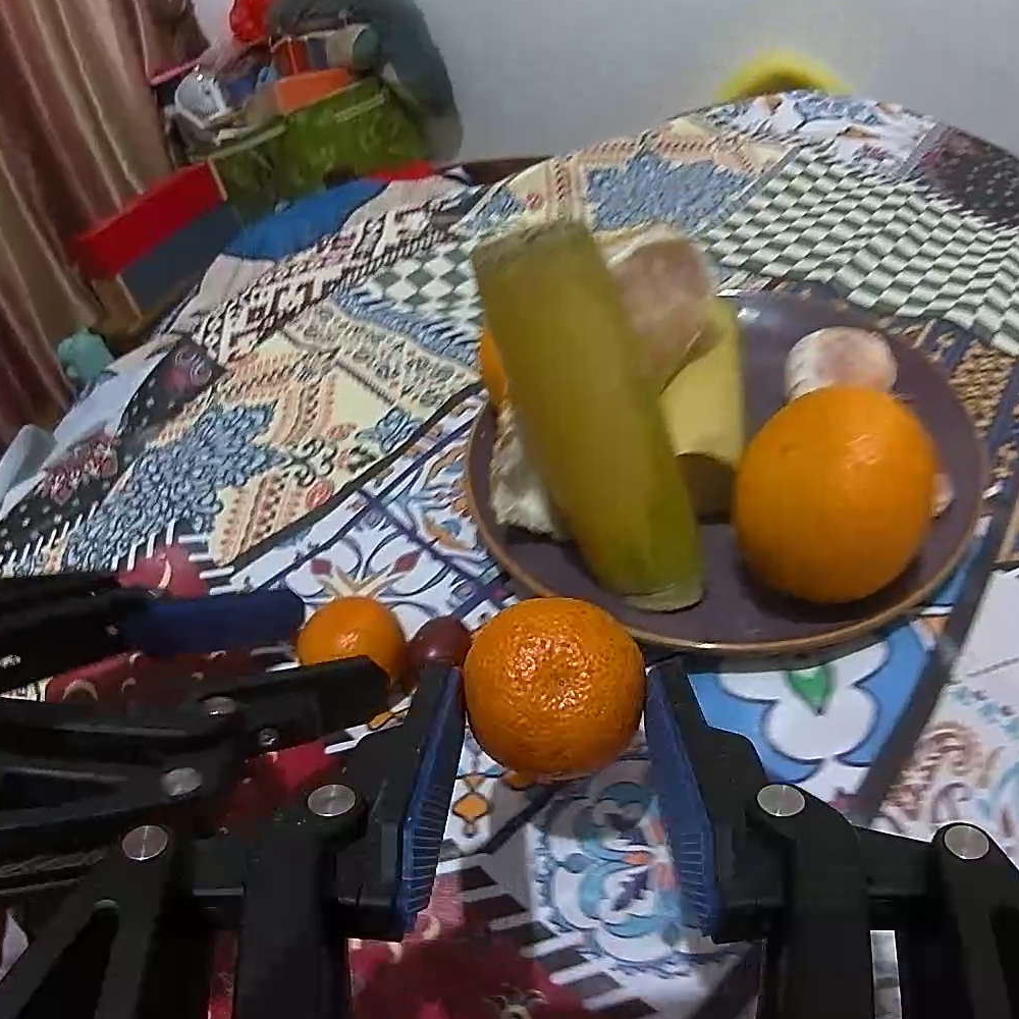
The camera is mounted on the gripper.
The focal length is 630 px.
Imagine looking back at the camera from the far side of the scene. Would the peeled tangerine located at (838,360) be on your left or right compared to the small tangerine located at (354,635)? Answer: left
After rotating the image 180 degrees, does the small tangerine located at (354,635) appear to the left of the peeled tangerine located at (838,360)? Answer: no
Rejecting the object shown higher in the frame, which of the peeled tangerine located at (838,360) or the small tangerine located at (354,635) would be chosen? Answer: the small tangerine
